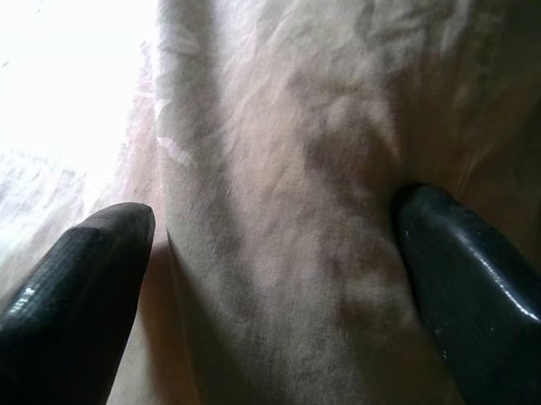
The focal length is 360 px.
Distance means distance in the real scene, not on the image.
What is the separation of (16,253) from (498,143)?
0.175m

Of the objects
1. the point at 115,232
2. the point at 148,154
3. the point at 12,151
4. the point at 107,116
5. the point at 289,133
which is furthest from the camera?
the point at 12,151

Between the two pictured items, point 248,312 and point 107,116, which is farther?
point 107,116

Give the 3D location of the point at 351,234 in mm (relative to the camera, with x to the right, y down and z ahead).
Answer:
(20, 8, 87)

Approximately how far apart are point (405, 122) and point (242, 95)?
0.050 meters

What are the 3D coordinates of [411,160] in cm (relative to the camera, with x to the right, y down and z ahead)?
(3.9, -1.2, 9.7)

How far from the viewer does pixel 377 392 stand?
75 millimetres

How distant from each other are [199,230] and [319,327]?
38 millimetres

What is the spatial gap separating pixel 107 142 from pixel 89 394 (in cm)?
10.0

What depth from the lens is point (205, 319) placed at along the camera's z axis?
0.273 ft

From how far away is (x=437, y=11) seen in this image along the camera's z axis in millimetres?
105

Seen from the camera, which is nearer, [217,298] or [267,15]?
[217,298]

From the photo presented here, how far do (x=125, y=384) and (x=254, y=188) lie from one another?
6.2 cm

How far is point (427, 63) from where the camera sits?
10.0 cm

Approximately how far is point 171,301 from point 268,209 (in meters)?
0.036

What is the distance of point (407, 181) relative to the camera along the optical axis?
0.317 ft

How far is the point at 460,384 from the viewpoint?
7.0 cm

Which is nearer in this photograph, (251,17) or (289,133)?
(289,133)

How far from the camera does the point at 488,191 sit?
10.0cm

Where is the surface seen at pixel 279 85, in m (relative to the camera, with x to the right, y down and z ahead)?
(0.003, -0.035, 0.106)

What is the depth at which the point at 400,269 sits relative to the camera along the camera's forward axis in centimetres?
8.8

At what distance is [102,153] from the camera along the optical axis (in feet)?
0.450

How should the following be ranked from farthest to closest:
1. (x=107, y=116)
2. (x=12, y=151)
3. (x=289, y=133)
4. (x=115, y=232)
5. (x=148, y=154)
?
(x=12, y=151) > (x=107, y=116) > (x=148, y=154) > (x=289, y=133) > (x=115, y=232)
